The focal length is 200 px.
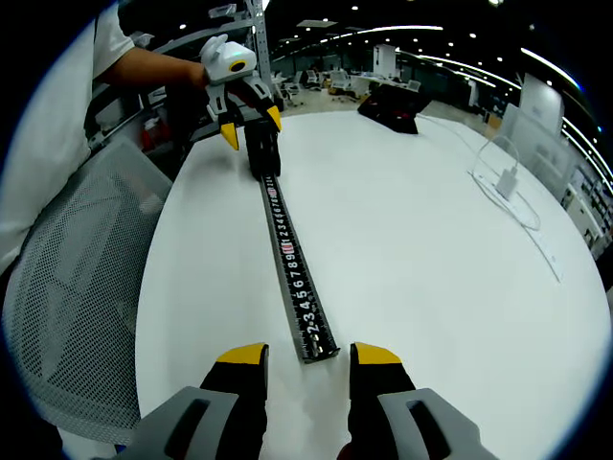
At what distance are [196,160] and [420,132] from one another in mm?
581

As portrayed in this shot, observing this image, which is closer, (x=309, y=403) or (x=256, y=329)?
(x=309, y=403)

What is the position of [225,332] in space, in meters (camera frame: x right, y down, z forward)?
(-0.069, 0.073, 0.148)

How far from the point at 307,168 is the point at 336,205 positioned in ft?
0.34

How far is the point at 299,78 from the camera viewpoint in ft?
12.64

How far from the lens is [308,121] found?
1.583ft

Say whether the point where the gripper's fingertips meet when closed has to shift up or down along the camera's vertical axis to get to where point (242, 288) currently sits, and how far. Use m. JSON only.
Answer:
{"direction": "up", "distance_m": 0.022}

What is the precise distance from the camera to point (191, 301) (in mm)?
166

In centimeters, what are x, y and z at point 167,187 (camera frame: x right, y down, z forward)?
(-28.4, -11.5, 32.3)

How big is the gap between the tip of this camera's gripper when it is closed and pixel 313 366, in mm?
28

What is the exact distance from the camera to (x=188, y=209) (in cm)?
26.0

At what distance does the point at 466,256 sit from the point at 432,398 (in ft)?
0.66

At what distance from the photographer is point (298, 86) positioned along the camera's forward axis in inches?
154.14

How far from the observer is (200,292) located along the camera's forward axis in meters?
0.17

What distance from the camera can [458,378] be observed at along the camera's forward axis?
106mm

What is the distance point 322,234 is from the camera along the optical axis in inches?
8.34

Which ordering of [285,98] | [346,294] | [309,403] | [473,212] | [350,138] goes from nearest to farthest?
[309,403], [346,294], [473,212], [350,138], [285,98]

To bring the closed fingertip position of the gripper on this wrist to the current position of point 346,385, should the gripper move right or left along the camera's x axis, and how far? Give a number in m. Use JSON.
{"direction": "right", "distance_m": 0.023}

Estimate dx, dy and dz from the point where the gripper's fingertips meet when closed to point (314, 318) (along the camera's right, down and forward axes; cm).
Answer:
(0.0, -0.8, 1.6)

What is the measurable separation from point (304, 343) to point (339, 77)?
17.223ft

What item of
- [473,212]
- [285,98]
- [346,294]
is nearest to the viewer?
[346,294]

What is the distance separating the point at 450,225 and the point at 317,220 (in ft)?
0.56

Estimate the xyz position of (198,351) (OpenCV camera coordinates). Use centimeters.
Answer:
(-9.2, 9.0, 13.5)

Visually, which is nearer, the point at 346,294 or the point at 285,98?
the point at 346,294

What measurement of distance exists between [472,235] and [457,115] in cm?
505.2

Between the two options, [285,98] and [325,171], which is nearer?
[325,171]

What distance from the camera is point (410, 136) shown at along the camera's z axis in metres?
0.41
